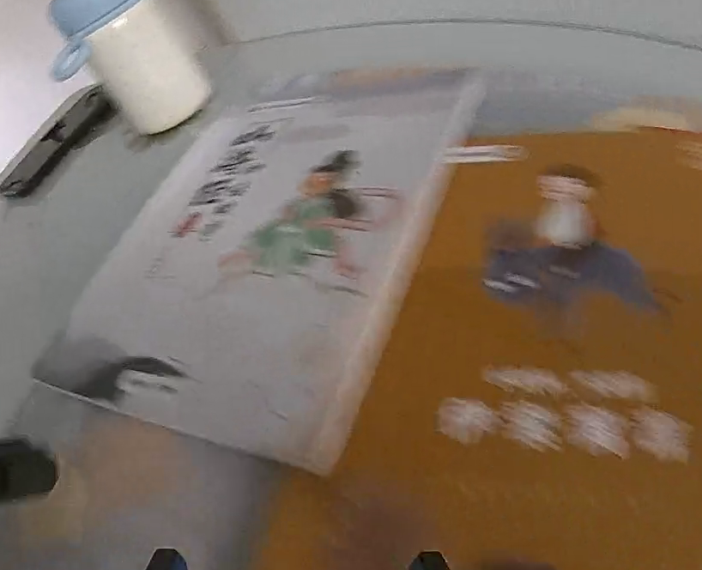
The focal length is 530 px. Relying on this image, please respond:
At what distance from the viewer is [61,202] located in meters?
0.37

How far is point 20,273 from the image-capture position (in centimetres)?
32.7

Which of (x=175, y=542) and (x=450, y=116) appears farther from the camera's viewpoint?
(x=450, y=116)

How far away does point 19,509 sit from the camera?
0.18 m

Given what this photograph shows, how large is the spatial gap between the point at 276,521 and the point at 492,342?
8.9 centimetres

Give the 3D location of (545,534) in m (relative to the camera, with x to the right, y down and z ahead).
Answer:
(0.053, 0.062, 0.123)

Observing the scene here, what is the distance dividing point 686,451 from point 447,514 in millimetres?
73

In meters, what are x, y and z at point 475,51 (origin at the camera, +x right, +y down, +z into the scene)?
(0.079, -0.151, 0.306)

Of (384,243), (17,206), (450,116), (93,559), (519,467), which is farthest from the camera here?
(17,206)

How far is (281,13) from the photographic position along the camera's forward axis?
0.41m

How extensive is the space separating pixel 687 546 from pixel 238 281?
0.19 meters

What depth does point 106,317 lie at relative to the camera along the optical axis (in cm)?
24.3

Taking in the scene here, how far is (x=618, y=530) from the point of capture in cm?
11.7

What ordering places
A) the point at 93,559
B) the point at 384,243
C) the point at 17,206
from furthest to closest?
the point at 17,206 > the point at 384,243 > the point at 93,559

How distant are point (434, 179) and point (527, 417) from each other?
11.8cm

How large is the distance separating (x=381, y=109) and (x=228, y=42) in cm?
25.0

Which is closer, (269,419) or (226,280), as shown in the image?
(269,419)

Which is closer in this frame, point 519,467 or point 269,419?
point 519,467

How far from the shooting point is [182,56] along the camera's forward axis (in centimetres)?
35.8

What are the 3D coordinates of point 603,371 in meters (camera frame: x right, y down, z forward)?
(0.077, 0.022, 0.147)

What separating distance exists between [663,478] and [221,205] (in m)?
0.23

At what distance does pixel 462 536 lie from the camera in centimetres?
13.0

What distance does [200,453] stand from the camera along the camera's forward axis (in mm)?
174
